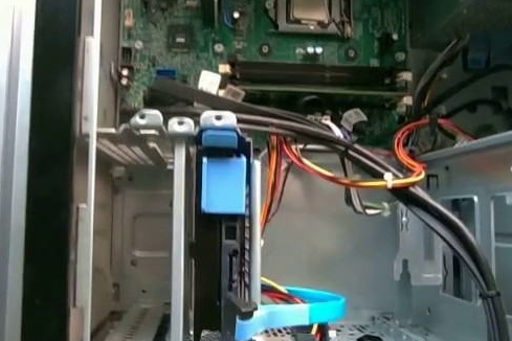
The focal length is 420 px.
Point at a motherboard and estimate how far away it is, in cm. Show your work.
Location: (290, 13)
Edges: (121, 21), (406, 21)
Apparent size = 406 - 121 = 285 px
True size ≈ 25.1 cm
Depth = focal length · true size / apparent size = 420 · 25.1 / 285 = 37.0 cm
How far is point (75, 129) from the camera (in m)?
0.185
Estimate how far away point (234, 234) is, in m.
0.208
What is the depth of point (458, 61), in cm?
37.6
